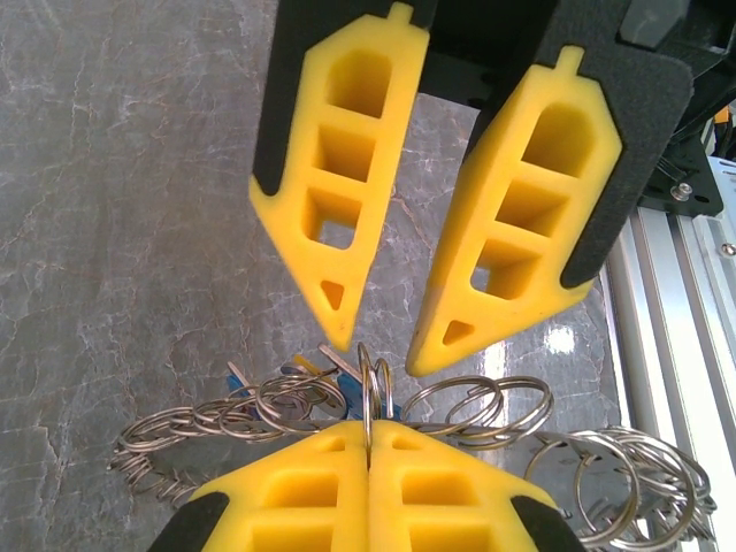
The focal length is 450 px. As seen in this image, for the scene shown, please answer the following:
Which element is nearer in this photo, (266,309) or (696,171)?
(266,309)

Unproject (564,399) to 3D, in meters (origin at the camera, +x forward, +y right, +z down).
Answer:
(0.245, 0.110, 0.067)

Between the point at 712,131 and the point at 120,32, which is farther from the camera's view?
the point at 712,131

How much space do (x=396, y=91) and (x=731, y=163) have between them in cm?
42.4

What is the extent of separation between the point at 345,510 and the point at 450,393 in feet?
0.61

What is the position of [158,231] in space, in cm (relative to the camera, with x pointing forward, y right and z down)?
(26.2, -11.9, -2.6)

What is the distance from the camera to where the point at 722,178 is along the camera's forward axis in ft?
1.18

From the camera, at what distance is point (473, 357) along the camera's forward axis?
25.0cm

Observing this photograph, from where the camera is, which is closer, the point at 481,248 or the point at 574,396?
the point at 481,248

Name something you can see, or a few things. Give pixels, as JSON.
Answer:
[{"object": "keyring", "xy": [461, 405]}]

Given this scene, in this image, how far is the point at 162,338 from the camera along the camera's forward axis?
0.23m

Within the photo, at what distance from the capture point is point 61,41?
0.33 m

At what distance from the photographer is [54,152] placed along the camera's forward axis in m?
0.28

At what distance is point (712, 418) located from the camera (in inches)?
9.95

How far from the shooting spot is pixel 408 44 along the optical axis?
74mm

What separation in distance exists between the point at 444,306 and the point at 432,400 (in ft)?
0.53

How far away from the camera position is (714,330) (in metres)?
0.28

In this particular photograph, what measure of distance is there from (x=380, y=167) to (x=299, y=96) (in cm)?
1.9
